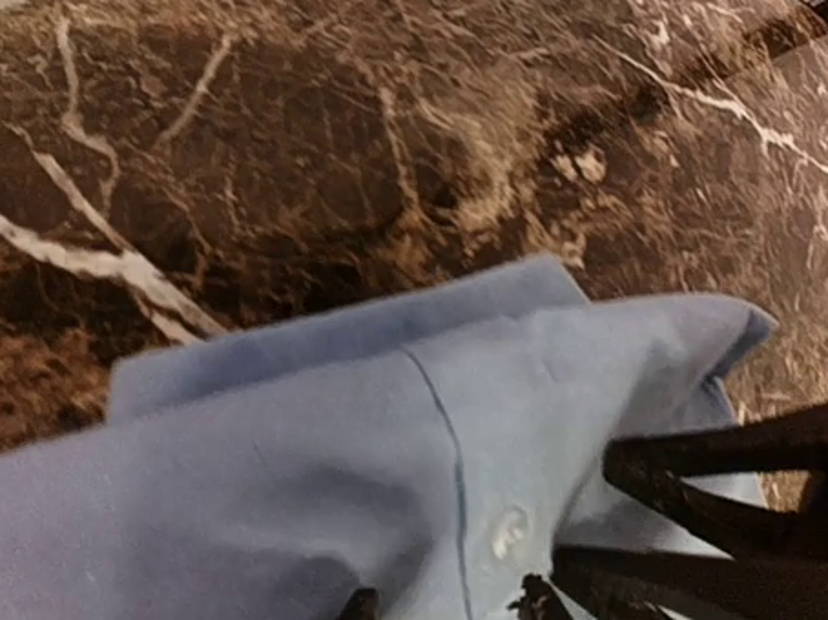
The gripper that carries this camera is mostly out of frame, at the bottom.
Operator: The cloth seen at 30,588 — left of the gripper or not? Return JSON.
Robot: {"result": true}
